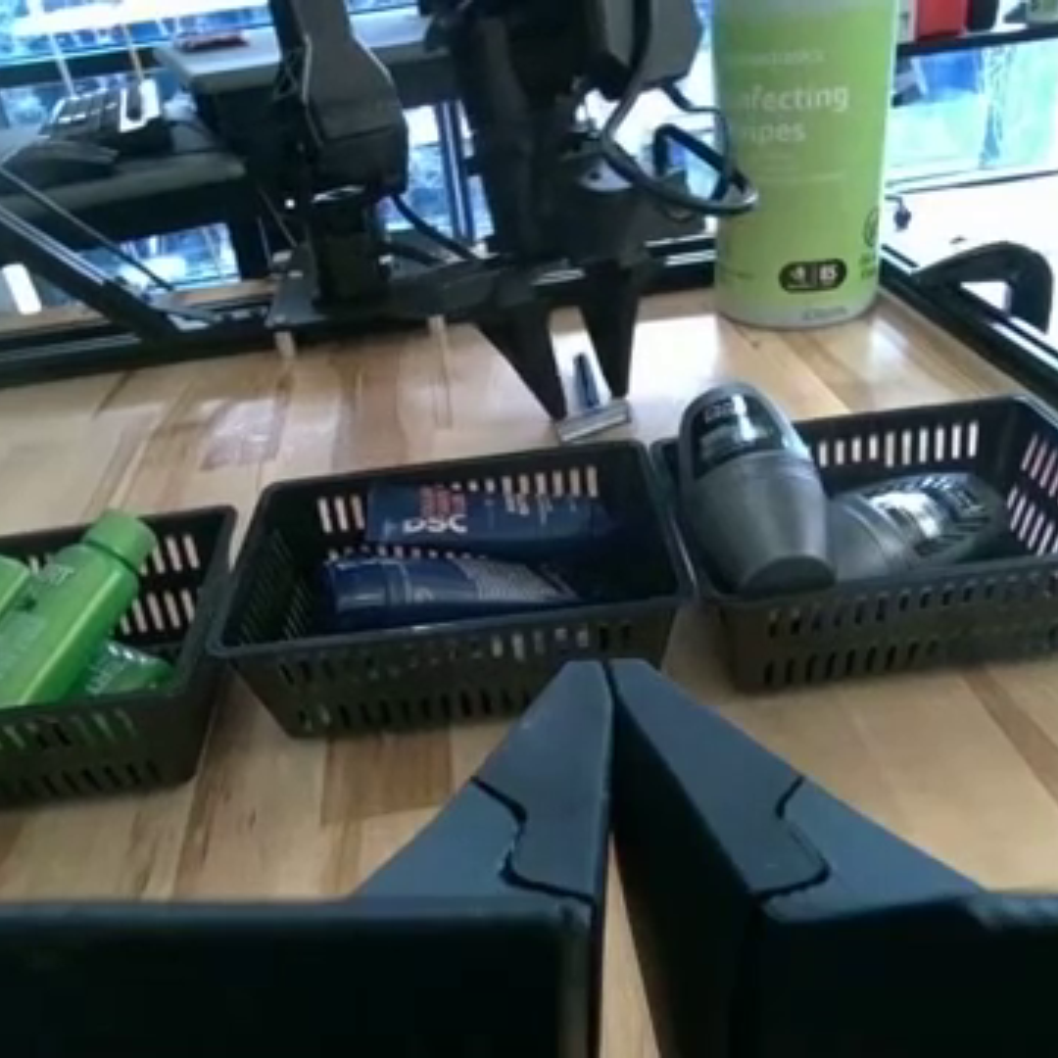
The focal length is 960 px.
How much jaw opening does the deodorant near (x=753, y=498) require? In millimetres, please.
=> 46
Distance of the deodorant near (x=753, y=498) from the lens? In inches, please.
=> 11.7
